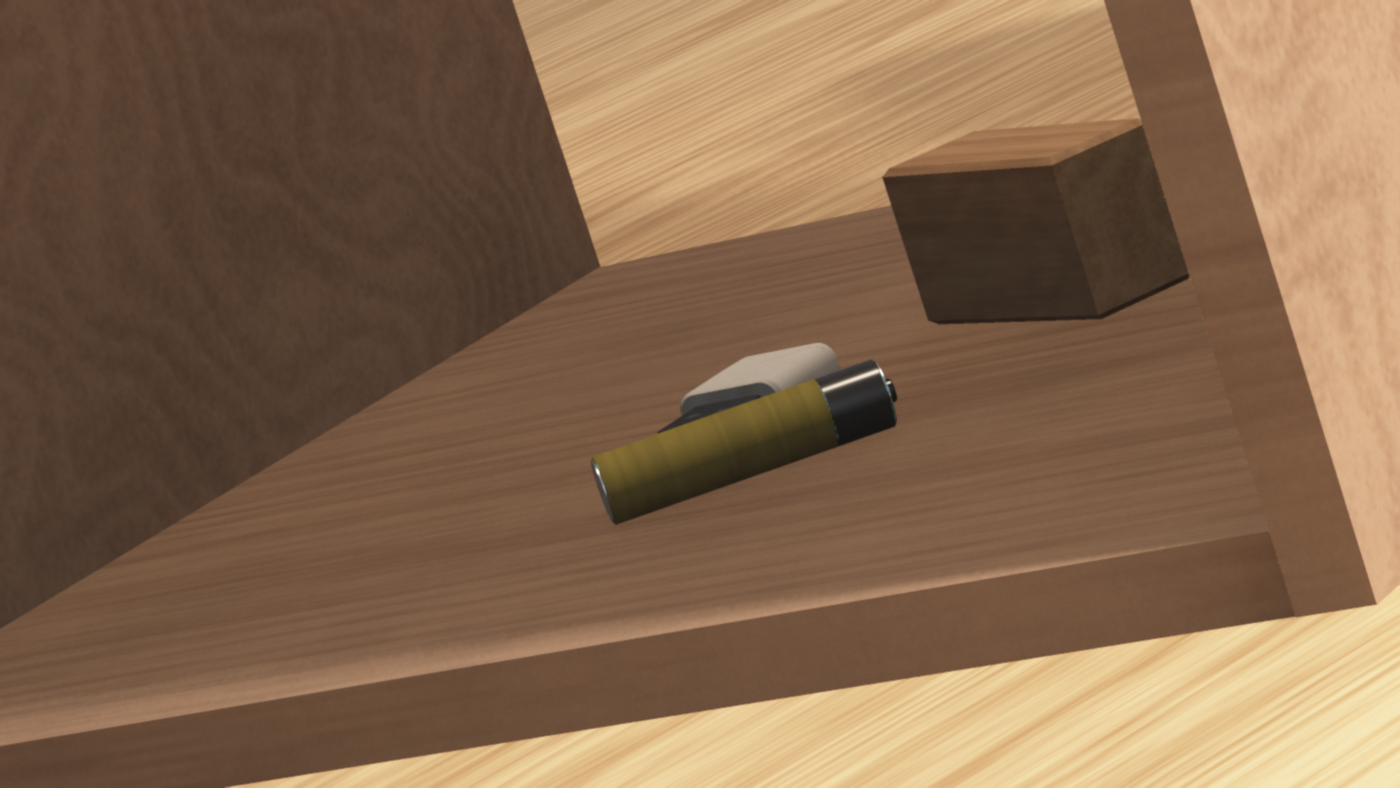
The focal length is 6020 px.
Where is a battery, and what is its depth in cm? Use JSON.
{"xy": [745, 441], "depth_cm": 87.1}
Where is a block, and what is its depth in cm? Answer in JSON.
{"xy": [1036, 223], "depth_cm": 91.0}
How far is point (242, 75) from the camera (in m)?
1.022
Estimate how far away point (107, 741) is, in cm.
85.3
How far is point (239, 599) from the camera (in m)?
0.910
